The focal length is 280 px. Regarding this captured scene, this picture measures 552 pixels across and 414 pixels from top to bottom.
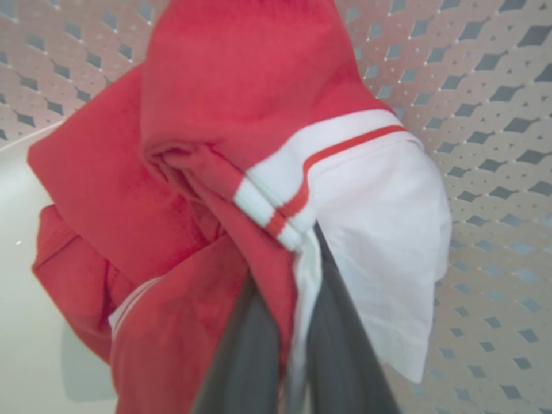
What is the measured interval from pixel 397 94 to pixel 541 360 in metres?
0.126

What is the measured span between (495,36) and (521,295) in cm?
10.4

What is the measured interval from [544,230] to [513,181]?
0.86 inches

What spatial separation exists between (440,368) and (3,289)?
0.223 metres

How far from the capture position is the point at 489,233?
0.387 feet

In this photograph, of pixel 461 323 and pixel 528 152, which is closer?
pixel 528 152

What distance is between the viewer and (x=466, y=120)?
0.104 metres

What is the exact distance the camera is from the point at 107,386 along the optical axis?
0.151m

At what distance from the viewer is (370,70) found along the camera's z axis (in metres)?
0.124

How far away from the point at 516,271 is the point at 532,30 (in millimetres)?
95

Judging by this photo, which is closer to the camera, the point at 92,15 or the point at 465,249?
the point at 92,15

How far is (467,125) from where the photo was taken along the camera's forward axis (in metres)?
0.105

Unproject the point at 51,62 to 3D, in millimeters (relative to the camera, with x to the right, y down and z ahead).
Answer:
(-81, -52, 102)

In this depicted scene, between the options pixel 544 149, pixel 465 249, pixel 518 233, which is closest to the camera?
pixel 544 149

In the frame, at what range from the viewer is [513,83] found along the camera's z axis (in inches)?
3.25

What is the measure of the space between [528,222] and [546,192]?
0.052 feet

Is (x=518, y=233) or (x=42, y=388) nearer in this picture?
(x=518, y=233)

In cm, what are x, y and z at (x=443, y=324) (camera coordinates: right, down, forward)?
(8.9, 6.3, 14.2)

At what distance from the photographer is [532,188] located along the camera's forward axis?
0.309 ft

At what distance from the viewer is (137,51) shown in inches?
4.54

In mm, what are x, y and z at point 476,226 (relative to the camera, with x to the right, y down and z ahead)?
(94, 10, 123)

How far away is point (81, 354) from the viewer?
151mm

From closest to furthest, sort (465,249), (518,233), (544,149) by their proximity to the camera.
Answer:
(544,149), (518,233), (465,249)
